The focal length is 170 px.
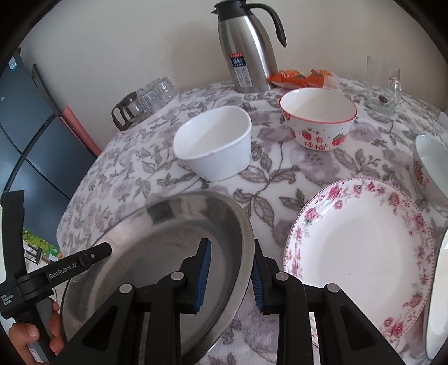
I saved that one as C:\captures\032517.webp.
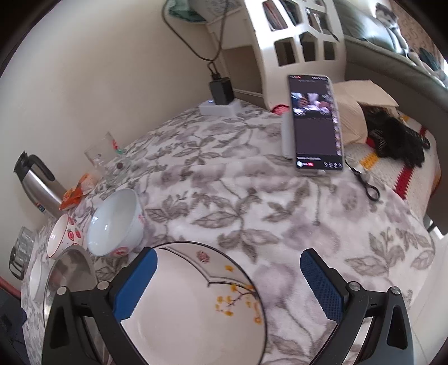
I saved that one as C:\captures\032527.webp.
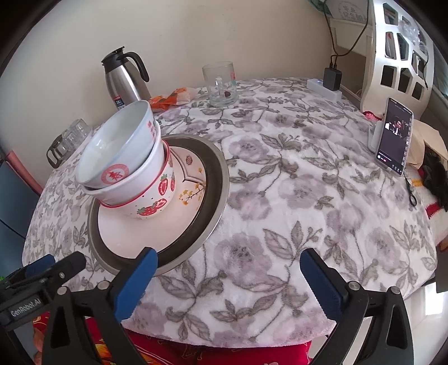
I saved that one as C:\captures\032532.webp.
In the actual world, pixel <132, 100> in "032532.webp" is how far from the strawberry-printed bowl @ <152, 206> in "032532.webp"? Straight line: 0.458 metres.
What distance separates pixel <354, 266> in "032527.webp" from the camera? 0.134 metres, roughly.
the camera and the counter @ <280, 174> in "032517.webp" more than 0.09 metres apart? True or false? true
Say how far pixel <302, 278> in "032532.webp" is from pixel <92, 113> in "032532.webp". Estimated: 0.956 metres.
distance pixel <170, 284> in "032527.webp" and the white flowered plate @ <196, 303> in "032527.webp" Straight line: 0.041 metres.
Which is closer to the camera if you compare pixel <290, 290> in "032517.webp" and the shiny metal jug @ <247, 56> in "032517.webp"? Pixel <290, 290> in "032517.webp" is the nearer one.
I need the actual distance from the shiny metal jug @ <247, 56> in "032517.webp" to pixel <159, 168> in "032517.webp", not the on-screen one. About 0.317 metres apart.
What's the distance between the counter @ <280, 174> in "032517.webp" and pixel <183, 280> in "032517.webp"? It comes to 0.182 metres.
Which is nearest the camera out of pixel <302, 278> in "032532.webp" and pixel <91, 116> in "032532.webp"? Pixel <302, 278> in "032532.webp" is in front.
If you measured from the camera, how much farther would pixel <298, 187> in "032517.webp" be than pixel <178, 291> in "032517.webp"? Estimated 0.126 metres.
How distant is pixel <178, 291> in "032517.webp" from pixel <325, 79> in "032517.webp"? roughly 0.436 metres
